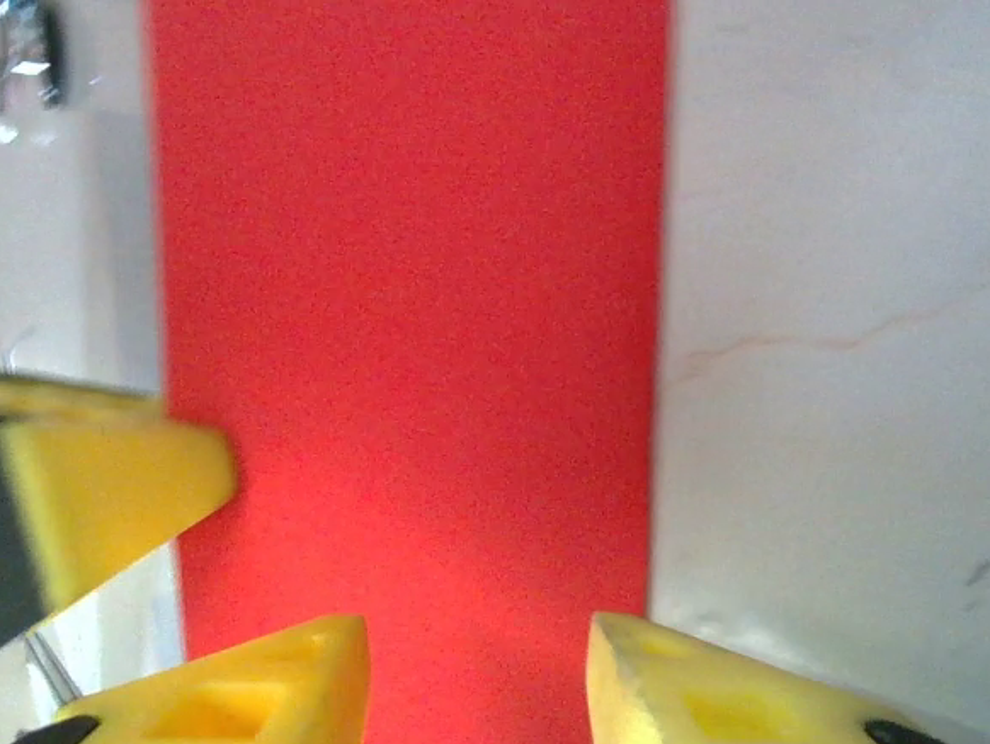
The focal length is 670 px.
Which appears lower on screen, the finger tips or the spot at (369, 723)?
the spot at (369, 723)
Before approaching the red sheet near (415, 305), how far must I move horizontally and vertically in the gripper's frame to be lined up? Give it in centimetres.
left: 1.2 cm / up: 3.3 cm
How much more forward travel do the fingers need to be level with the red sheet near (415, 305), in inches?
2.1 in
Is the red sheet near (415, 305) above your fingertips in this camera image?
yes
